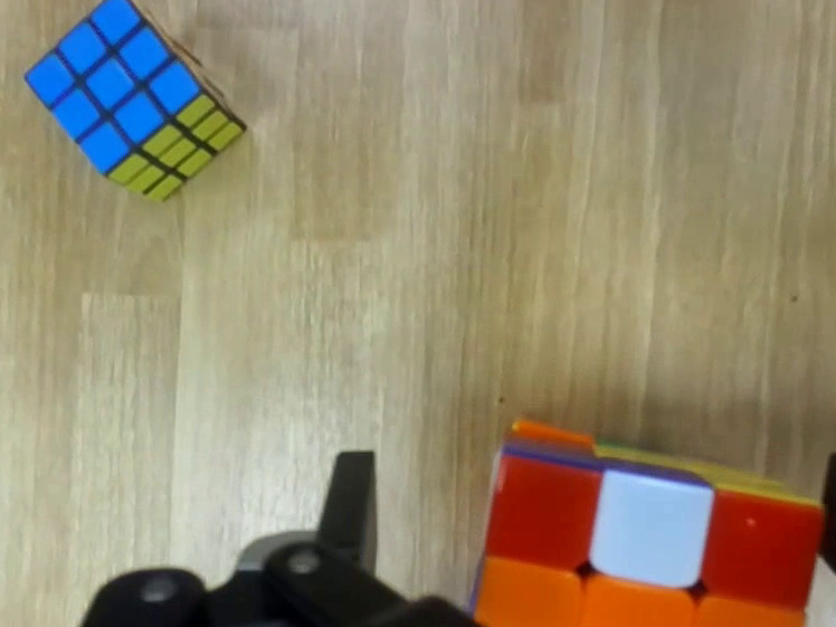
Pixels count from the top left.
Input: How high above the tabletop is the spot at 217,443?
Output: 0.0 centimetres.
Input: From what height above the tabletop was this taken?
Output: 19.0 centimetres.
